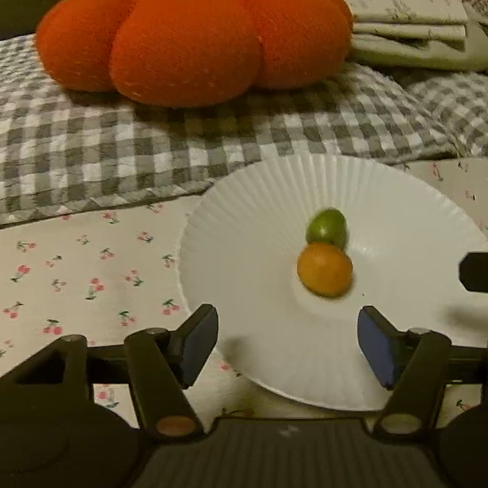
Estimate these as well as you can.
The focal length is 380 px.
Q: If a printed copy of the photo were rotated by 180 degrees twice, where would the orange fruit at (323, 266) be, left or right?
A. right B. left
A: A
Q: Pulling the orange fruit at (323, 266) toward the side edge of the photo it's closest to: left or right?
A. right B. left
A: A
